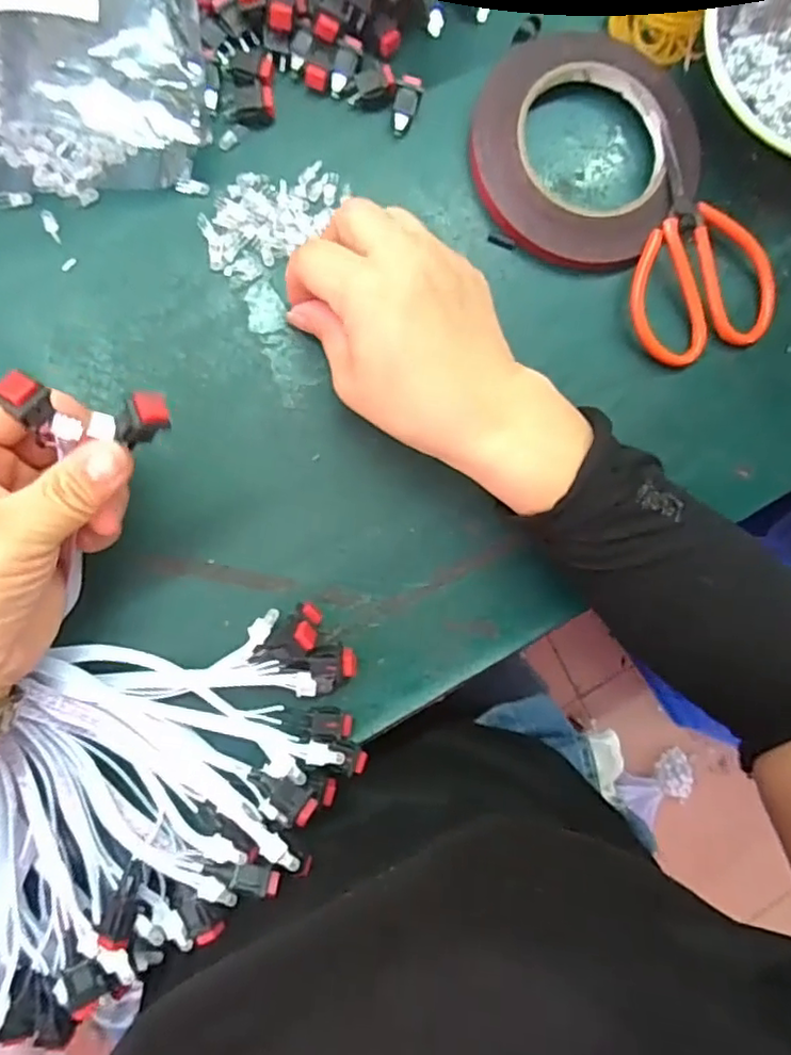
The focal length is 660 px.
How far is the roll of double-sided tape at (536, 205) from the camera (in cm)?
34.6
